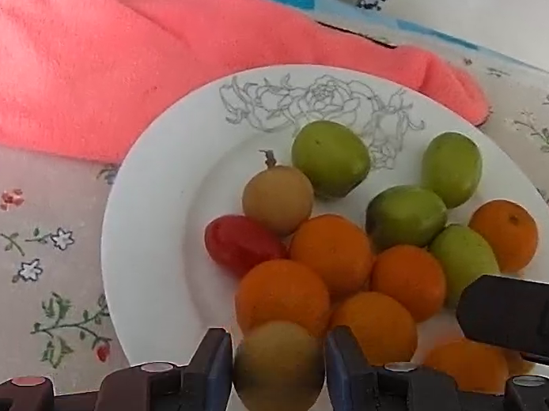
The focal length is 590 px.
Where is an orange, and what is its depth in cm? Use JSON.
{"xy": [328, 244], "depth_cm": 20.9}
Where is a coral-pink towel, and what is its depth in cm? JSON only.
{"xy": [69, 54], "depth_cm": 24.4}
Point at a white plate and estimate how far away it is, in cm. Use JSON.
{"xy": [187, 169], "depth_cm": 23.5}
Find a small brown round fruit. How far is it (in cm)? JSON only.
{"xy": [280, 372], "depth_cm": 13.5}
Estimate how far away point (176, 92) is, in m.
0.25
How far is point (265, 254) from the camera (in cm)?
21.0
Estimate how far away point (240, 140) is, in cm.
25.3
